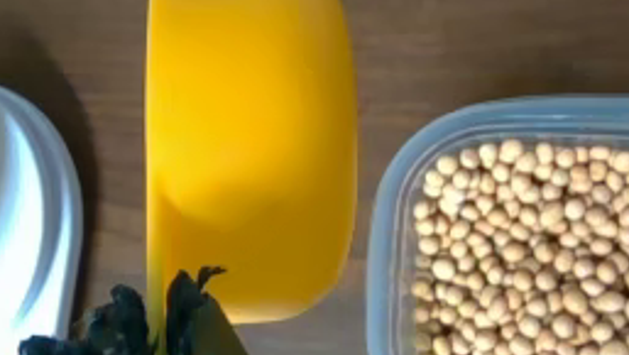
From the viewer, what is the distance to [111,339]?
0.286 ft

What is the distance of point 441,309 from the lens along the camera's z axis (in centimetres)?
29.3

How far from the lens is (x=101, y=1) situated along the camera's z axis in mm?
400

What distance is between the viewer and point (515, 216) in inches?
11.51

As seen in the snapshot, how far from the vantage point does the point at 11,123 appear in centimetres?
35.9

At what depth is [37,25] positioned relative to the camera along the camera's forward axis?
407 mm

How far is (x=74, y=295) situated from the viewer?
38.0 centimetres

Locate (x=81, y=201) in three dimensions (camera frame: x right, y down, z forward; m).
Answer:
(-0.112, 0.013, 0.374)

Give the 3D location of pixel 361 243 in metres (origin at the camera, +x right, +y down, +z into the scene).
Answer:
(0.017, 0.027, 0.352)

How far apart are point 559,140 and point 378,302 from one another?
7.9 centimetres

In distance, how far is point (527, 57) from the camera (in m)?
0.348

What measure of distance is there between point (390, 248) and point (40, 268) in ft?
0.541

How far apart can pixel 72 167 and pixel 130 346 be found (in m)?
0.307

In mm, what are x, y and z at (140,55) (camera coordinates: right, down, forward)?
(-89, -62, 398)

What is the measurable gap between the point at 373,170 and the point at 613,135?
105mm

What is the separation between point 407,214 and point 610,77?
111 millimetres

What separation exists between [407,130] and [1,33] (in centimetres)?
22.5

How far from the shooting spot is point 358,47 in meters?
0.365
